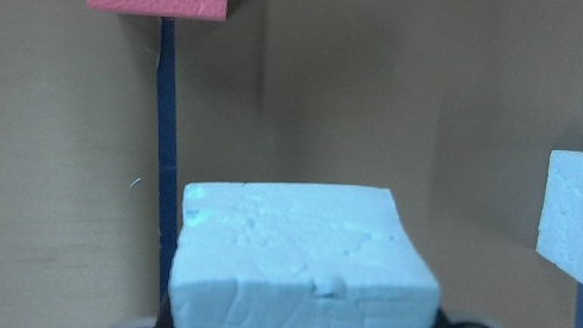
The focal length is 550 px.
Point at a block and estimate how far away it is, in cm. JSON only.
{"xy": [297, 276], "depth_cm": 11.5}
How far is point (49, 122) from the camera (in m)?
0.296
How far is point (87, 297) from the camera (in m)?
0.306
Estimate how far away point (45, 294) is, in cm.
30.5
